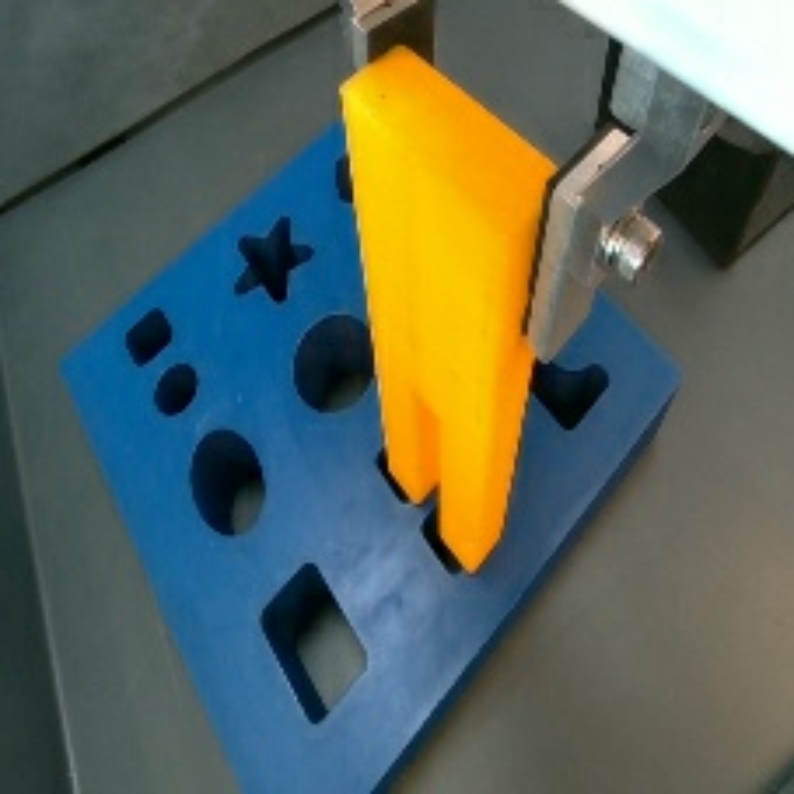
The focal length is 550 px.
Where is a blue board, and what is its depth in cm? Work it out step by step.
Location: (197, 400)
Edges: (125, 313), (513, 611)
Size in the image = √((513 - 125)² + (611 - 313)²) = 489 px
Actual size ≈ 23.5 cm
Distance = focal length · actual size / size in the image = 550 · 23.5 / 489 = 26.4 cm
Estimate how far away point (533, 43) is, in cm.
43.4
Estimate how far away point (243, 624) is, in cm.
23.0
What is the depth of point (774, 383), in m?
0.31
